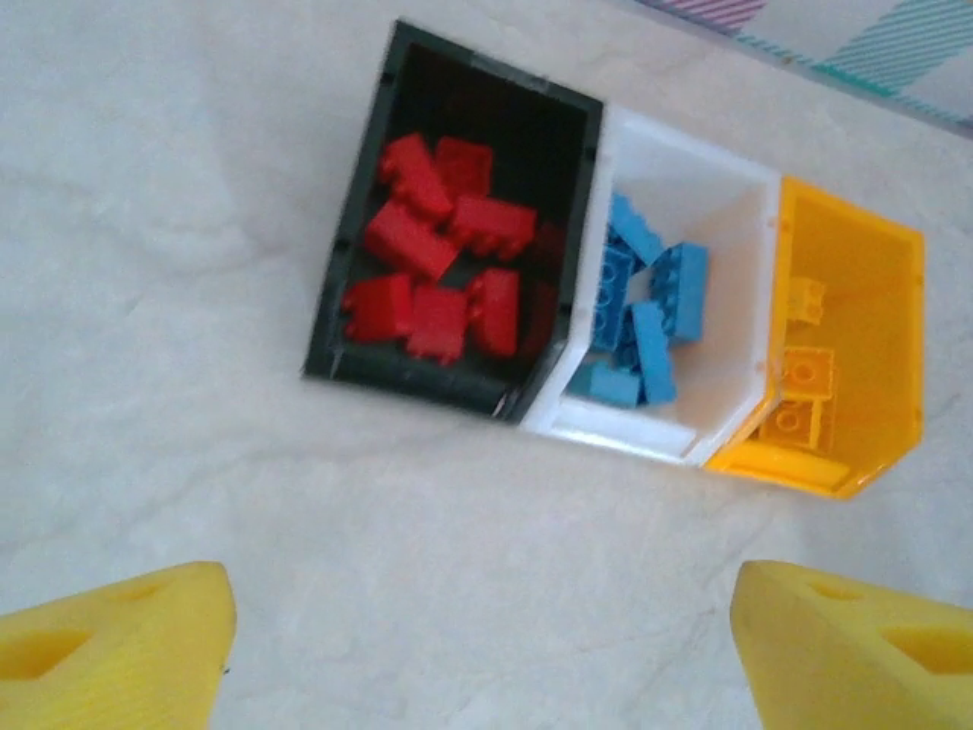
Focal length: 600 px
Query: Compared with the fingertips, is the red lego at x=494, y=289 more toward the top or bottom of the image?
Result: The red lego at x=494, y=289 is closer to the top edge than the fingertips.
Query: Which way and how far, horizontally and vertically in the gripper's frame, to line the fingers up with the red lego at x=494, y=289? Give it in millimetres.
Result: You'd move 10 mm to the right and 37 mm down.
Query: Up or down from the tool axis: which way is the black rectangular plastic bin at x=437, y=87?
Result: The gripper should go up.
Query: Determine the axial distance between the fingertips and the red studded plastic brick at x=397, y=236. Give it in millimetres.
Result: Approx. 255 mm.
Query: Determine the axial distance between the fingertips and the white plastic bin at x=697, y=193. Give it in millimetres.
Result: Approx. 316 mm.
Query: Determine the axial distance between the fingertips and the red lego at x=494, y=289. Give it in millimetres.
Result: Approx. 256 mm.
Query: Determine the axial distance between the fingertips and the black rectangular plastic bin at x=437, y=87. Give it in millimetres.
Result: Approx. 292 mm.
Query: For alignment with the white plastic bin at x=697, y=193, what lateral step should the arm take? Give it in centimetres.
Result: It's 13.8 cm to the right.
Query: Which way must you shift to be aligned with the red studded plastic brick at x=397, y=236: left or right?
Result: My answer: left.
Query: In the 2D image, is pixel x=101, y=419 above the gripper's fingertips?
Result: Yes.
